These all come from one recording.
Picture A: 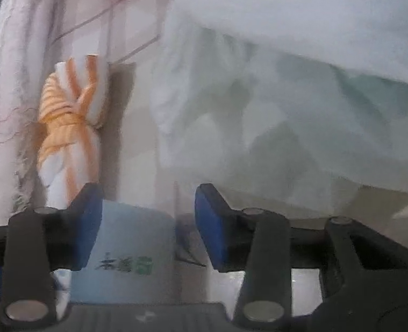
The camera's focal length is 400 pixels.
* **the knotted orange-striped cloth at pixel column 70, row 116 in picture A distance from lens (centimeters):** 28.2
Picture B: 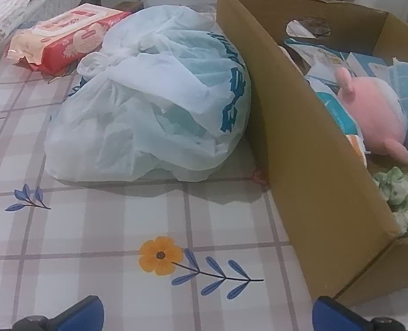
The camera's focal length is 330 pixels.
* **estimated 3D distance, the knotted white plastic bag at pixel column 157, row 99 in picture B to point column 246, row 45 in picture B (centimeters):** 12.6
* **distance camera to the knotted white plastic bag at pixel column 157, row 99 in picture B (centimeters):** 24.9
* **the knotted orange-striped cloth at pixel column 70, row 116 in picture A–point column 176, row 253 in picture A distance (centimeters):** 12.9
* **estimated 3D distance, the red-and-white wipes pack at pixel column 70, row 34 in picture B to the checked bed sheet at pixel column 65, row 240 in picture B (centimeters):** 32.4
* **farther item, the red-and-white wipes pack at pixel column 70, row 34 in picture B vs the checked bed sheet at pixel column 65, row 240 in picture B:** red-and-white wipes pack
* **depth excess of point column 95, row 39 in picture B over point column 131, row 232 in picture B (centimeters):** 20.4
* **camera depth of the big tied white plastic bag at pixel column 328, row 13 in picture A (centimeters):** 8.9
